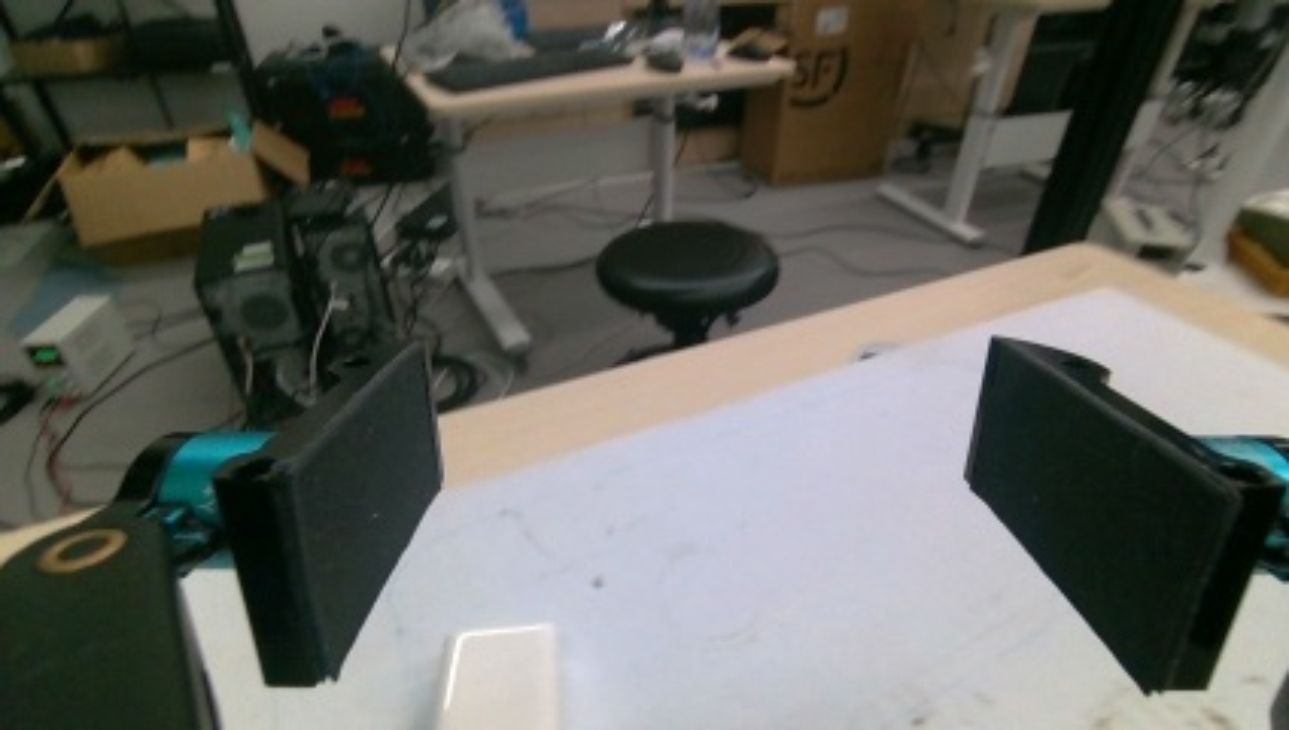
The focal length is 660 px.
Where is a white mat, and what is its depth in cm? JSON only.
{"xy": [849, 515], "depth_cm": 35.7}
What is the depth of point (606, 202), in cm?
241.0
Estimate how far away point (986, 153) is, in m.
2.04
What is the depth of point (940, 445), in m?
0.40
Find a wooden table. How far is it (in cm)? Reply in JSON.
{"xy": [685, 390], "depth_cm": 46.3}
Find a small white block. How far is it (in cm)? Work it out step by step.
Position in the image: (500, 676)
Endpoints: (445, 676), (557, 676)
Size in pixels = 557 - 445 = 112 px
Actual size ≈ 4.3 cm
Depth = focal length · actual size / size in pixels = 660 · 4.3 / 112 = 25.3 cm
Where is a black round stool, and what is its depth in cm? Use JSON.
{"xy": [688, 272], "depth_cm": 106.2}
